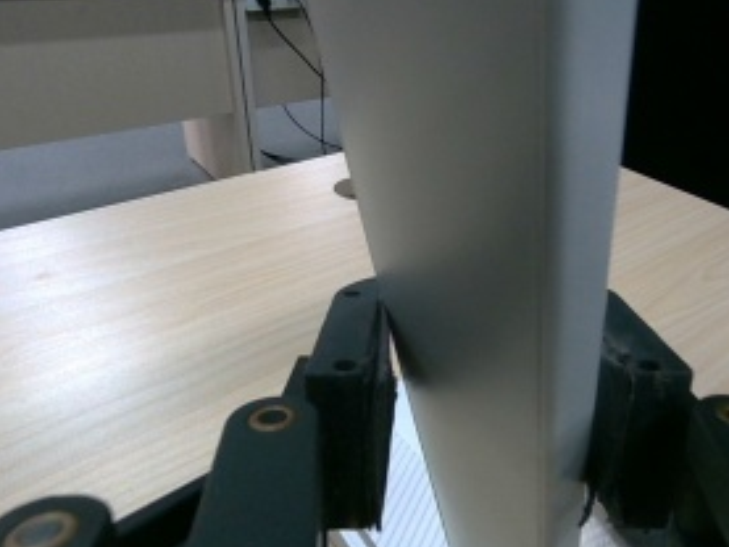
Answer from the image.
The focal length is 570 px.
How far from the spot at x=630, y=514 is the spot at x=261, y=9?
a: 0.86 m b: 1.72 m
b
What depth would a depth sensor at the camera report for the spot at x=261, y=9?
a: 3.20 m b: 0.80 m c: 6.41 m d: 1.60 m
d
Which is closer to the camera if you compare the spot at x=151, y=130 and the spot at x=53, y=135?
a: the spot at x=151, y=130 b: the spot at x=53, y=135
b
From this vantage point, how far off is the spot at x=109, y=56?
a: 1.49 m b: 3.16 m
a
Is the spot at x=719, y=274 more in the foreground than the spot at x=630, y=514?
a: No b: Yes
a
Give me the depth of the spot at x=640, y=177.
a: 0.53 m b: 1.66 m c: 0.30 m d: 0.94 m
a
